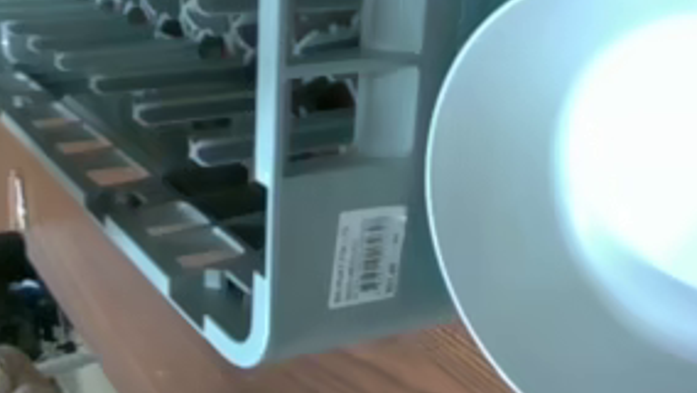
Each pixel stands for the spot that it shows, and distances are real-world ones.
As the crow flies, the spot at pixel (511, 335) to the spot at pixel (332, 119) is 0.082 meters.
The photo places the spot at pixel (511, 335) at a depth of 0.245 meters.
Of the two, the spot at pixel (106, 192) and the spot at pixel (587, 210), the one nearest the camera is the spot at pixel (587, 210).
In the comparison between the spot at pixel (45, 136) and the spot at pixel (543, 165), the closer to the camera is the spot at pixel (543, 165).
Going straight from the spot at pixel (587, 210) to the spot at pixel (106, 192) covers 0.218 meters.
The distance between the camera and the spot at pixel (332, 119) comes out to 0.242 meters.
